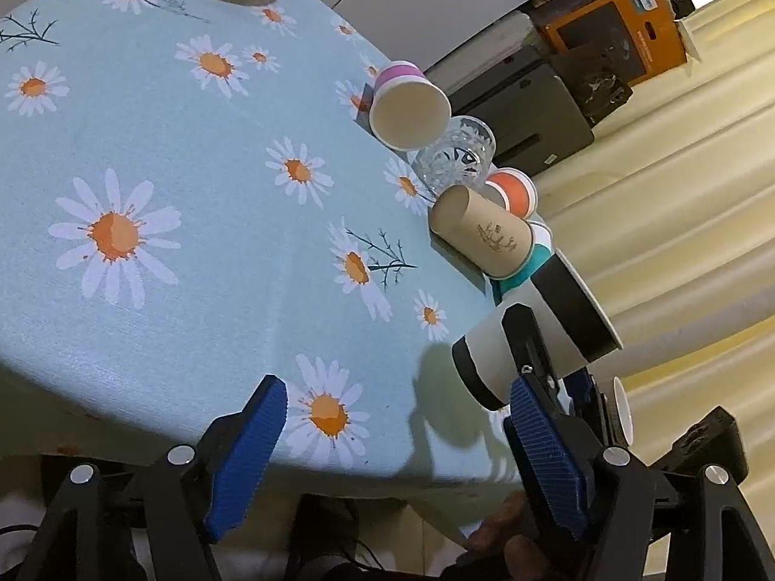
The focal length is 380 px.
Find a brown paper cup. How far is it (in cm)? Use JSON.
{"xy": [489, 235], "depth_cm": 32.8}
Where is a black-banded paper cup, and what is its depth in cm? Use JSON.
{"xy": [577, 331], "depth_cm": 18.3}
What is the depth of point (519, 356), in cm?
19.0
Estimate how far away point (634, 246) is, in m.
1.054
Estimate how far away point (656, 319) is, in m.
0.867
